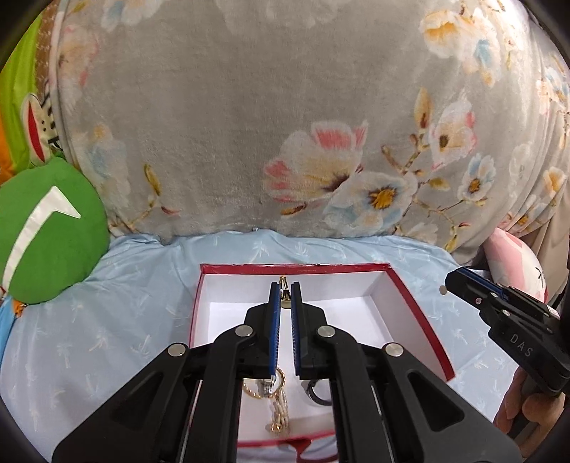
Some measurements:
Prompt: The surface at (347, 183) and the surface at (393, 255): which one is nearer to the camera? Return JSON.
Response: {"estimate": "surface at (347, 183)"}

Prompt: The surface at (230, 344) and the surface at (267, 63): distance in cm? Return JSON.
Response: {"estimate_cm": 33.3}

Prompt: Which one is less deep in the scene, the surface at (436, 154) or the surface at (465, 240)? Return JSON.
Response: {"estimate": "surface at (436, 154)"}

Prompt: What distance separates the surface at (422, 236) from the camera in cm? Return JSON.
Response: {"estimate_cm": 54.9}

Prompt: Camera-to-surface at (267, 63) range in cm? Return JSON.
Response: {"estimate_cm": 24.7}

